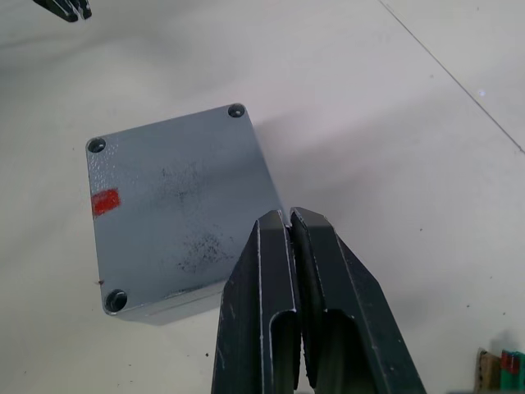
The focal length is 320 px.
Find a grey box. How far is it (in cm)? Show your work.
Position in the image: (181, 186)
Endpoints: (94, 232), (274, 189)
Apparent size = √((274 − 94)² + (232 − 189)²) = 185 px
True size ≈ 6.8 cm
Depth = focal length × true size ÷ apparent size = 320 × 6.8 ÷ 185 = 11.8 cm
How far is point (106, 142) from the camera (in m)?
0.135
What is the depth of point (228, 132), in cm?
13.6
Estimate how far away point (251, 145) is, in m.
0.133
